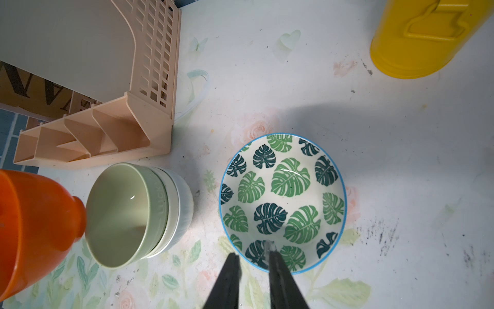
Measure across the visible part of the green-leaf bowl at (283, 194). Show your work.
Physical size ≈ 12.3 cm
Edge pixels: (219, 196), (346, 209)
Apparent size = √((346 − 219)² + (209 − 196)²) = 128 px
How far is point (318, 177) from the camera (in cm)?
18.6
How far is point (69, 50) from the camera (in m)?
0.250
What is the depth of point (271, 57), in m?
0.304
